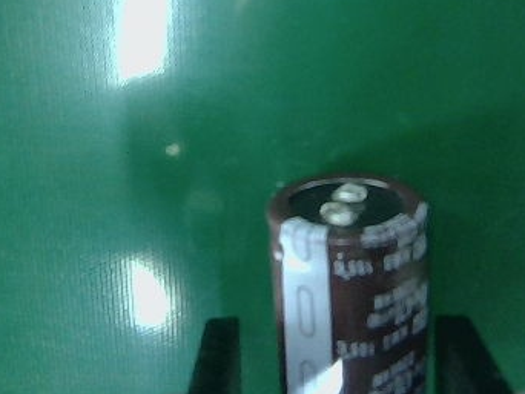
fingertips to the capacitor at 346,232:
1.9 in
